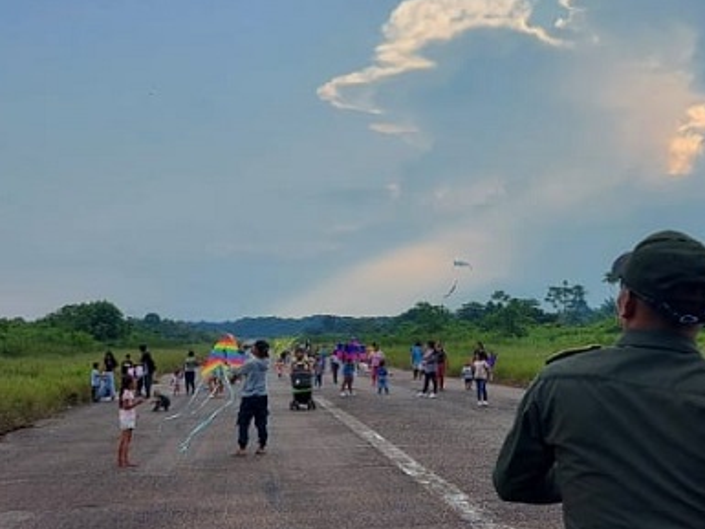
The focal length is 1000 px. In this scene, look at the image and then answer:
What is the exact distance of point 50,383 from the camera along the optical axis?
30.2m

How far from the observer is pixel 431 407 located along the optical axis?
2535 centimetres

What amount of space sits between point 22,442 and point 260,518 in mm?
11267

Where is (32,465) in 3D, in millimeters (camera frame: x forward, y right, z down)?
(14730, -4753, 2990)

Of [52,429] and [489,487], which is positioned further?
[52,429]

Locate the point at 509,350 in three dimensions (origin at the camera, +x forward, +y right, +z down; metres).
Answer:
(60.88, 9.63, 5.28)

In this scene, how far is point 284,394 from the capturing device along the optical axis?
35.5 m

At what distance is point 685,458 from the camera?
2572mm

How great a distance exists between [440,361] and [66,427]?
13.2m

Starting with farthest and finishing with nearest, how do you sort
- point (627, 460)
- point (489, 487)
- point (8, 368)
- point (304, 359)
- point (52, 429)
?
point (8, 368)
point (304, 359)
point (52, 429)
point (489, 487)
point (627, 460)

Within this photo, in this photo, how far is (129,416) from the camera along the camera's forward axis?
1432cm

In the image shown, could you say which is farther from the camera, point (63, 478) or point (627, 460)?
point (63, 478)

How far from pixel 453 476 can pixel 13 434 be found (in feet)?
40.8

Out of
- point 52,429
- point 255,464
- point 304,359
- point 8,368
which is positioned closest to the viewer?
point 255,464

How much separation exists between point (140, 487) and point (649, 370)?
1007cm

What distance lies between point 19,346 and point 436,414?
1835 inches

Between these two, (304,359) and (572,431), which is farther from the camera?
(304,359)

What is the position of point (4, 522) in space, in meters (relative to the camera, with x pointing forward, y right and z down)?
(9.69, -3.40, 2.52)

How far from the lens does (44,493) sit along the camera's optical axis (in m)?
11.6

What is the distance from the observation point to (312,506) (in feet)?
33.0

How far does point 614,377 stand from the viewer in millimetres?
2643

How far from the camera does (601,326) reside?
239ft

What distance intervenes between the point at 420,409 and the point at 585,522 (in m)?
22.3
